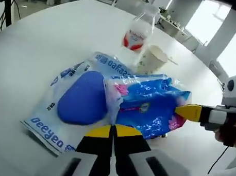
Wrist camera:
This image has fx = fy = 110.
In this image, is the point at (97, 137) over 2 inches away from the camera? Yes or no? yes
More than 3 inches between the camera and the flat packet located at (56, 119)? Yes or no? yes
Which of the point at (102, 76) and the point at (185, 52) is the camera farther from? the point at (185, 52)
